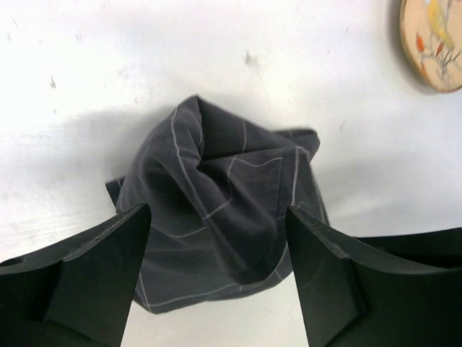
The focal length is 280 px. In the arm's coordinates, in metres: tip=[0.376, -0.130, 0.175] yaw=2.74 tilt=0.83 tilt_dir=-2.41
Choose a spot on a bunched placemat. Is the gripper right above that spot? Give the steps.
Bunched placemat: at (217, 210)
Where the gripper would land: (193, 194)
Gap right in the picture ≈ 0.016 m
Gap up in the picture ≈ -0.012 m
Picture right, in the arm's axes = (cos(yaw), sin(yaw)) = (cos(2.74), sin(2.74)) = (-0.920, 0.391)
Picture up, in the arm's axes = (-sin(yaw), cos(yaw)) = (-0.391, -0.920)
Move = gap right × picture right + gap up × picture up = 0.016 × (-0.920, 0.391) + (-0.012) × (-0.391, -0.920) = (-0.010, 0.017) m
Goal = tip + move = (0.376, -0.130) + (-0.010, 0.017) = (0.366, -0.113) m
Length of the move = √((-0.010)² + 0.017²) = 0.01972 m
Lined up (within 0.02 m)? 0.01972 < 0.02, so yes
